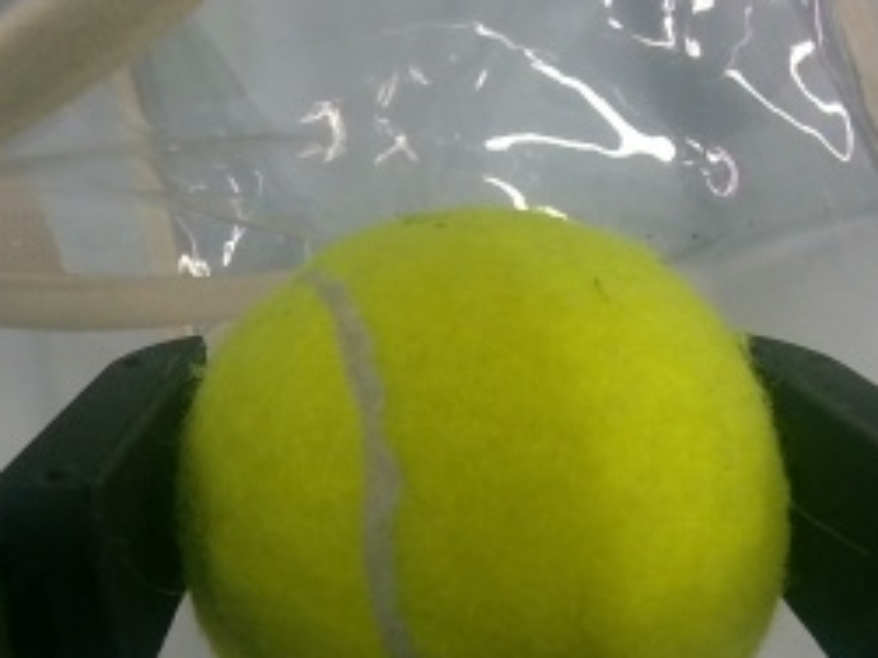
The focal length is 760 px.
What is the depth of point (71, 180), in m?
0.259
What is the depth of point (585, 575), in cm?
6.5
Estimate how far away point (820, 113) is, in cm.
24.9
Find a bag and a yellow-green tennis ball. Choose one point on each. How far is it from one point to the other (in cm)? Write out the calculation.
Bag: pixel (71, 155), depth ≈ 26.1 cm
Yellow-green tennis ball: pixel (487, 498), depth ≈ 6.6 cm
Difference in the image plane ≈ 15.5 cm
Depth difference = 26.1 - 6.6 = 19.5 cm
Distance = √(difference in the image plane² + depth difference²) = √(15.5² + 19.5²) = 24.9 cm
